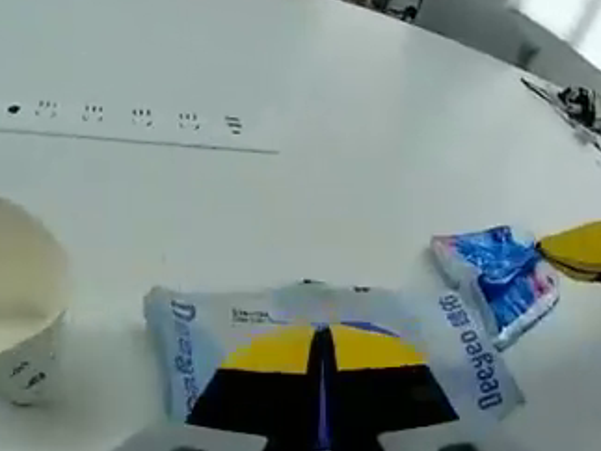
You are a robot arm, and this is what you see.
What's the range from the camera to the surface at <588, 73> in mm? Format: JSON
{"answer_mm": 1643}
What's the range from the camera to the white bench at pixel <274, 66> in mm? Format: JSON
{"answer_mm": 445}
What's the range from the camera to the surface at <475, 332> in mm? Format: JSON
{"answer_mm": 246}
